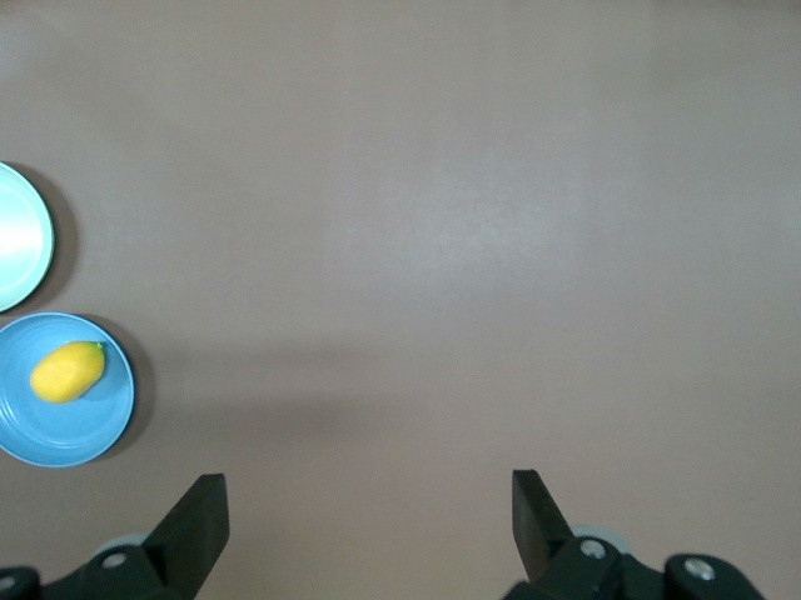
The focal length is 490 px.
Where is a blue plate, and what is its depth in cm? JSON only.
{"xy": [45, 434], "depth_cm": 63.5}
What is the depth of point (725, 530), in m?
0.663
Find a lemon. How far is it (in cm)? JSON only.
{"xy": [70, 369], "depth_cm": 56.3}
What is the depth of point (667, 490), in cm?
65.8
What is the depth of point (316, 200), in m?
0.624
